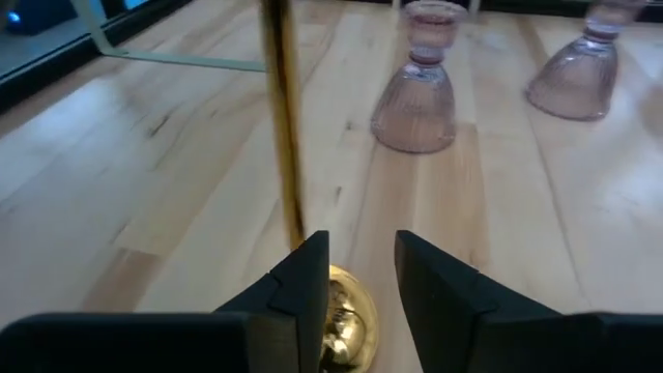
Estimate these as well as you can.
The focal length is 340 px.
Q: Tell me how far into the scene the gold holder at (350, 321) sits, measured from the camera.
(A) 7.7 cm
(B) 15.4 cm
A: B
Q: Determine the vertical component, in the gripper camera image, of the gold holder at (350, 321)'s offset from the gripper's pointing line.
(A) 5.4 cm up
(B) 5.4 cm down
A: B
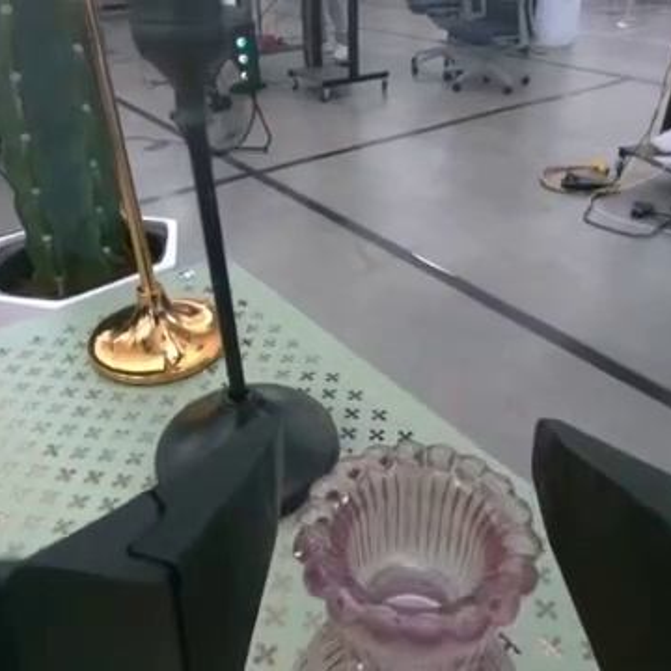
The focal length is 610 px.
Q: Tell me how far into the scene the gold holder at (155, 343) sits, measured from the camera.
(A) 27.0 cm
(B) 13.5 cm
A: A
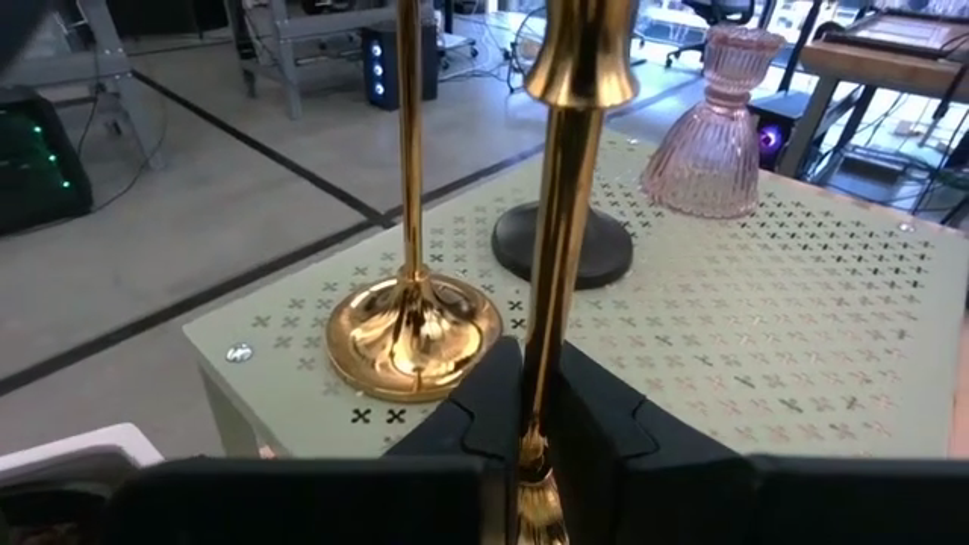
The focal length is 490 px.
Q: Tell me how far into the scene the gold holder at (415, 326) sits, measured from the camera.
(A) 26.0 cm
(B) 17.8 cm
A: B
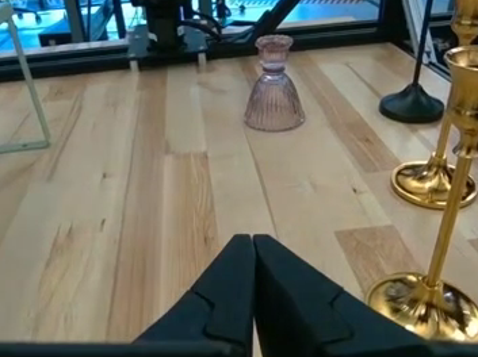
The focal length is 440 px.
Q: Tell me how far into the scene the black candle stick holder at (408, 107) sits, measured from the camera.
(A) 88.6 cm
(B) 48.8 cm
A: B
